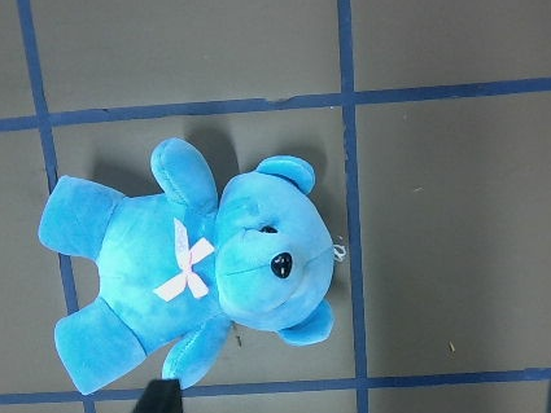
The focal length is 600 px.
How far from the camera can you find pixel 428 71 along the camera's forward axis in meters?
0.46

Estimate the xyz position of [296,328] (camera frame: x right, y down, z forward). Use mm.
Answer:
(16, 93, 450)

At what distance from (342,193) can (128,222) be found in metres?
0.16

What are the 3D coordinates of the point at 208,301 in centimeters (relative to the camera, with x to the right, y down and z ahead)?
(-4.9, 6.9, 43.4)

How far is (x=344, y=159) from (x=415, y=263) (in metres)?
0.10

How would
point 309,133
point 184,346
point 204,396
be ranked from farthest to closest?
point 204,396
point 309,133
point 184,346

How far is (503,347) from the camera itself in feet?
1.55

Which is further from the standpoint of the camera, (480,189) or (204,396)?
(204,396)

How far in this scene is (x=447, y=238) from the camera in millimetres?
467

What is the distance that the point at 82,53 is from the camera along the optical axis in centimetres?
47.9

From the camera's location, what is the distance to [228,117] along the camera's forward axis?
1.551 ft

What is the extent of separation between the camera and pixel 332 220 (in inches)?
18.61

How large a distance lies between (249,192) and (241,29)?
0.13m

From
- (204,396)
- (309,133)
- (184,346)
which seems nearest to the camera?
(184,346)

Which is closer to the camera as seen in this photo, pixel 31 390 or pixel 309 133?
pixel 309 133

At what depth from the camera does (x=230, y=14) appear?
465 millimetres

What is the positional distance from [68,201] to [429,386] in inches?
12.47

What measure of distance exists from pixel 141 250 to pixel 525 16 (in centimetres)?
33.1

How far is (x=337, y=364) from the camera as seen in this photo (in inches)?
19.14

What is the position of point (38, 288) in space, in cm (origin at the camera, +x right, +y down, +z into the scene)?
(-19.5, 6.8, 50.4)

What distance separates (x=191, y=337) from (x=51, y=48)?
0.809 feet

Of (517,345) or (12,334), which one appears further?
(12,334)

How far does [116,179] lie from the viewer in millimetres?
486
